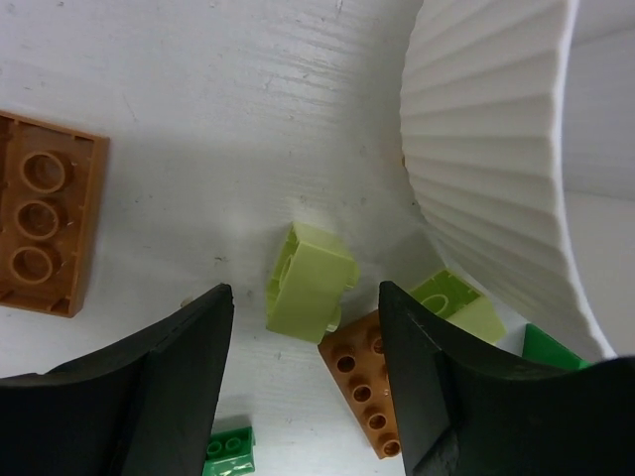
Prompt: Estimate the camera's range to the spot at column 303, row 302. Reply in plain English.
Response: Close to 0.126 meters.

Prompt: Need to know the nearer one: the spot at column 378, row 81 or the spot at column 437, row 89. Reply in plain English.
Response: The spot at column 437, row 89 is nearer.

Prompt: Not the pixel distance, the real one: how far is the spot at column 378, row 81 from the spot at column 502, row 21? Reply in plain English.
Response: Looks like 0.077 meters.

Prompt: Depth of the spot at column 108, row 366 from the viewer? Reply in plain English.
Response: 0.075 meters from the camera.

